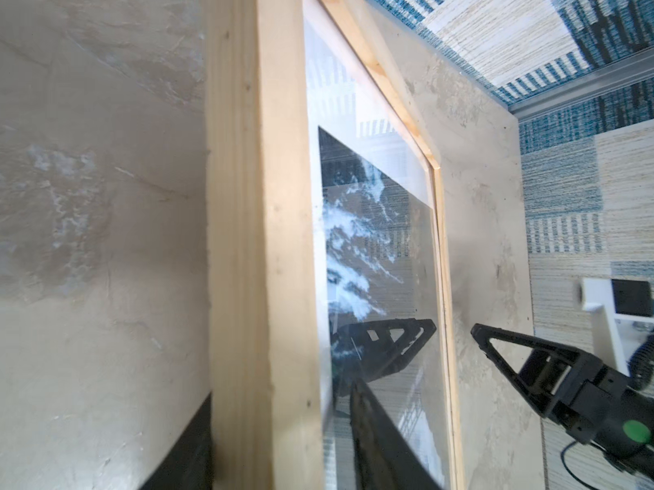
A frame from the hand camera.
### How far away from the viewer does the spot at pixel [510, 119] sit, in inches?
Approximately 23.3 in.

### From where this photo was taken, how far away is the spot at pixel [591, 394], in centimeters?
Approximately 27.2 cm.

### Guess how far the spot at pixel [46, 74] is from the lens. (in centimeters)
Approximately 13.0 cm.

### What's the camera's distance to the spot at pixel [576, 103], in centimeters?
Approximately 59.3 cm.

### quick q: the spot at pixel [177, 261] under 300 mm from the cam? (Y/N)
Y.

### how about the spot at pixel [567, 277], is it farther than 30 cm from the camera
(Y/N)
Y.

